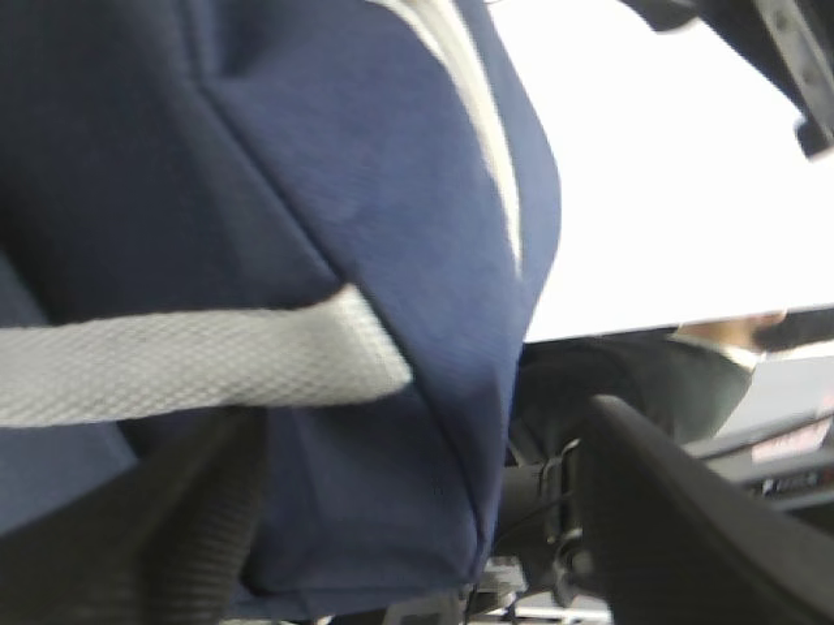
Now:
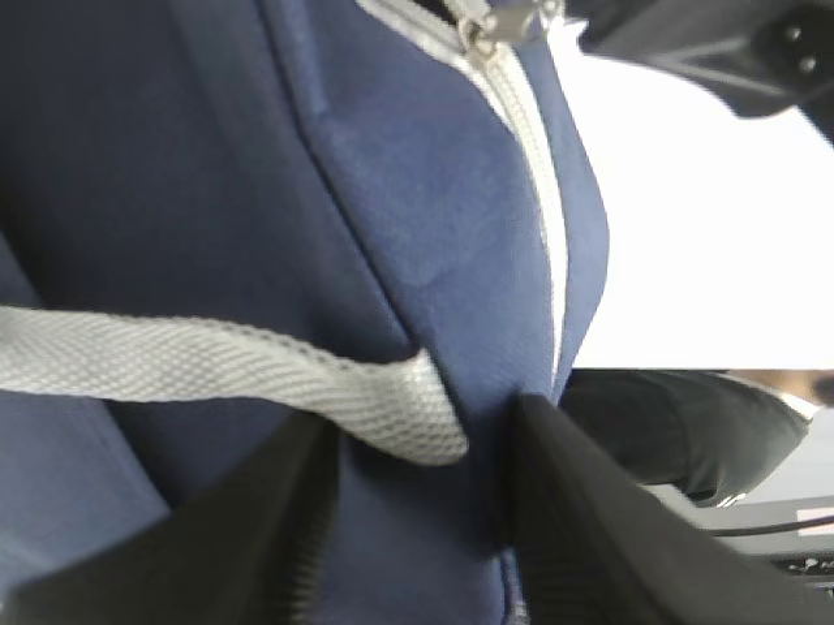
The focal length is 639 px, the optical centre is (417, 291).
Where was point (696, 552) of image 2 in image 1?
on the gripper
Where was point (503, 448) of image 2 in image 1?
moved
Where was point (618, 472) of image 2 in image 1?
on the gripper
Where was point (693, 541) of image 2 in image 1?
on the gripper
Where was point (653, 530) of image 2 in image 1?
on the gripper
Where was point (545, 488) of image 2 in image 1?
on the gripper
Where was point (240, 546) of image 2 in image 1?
on the gripper
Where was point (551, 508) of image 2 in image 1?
on the gripper
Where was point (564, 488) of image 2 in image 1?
on the gripper
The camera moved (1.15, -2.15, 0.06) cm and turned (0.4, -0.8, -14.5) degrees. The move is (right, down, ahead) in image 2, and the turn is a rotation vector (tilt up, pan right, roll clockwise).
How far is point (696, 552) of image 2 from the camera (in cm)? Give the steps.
In image 1: it moves with the camera, so can't triangulate
Depth ≈ 7.0 cm
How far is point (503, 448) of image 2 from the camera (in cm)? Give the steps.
In image 1: it moved, so can't triangulate
Depth ≈ 11.4 cm
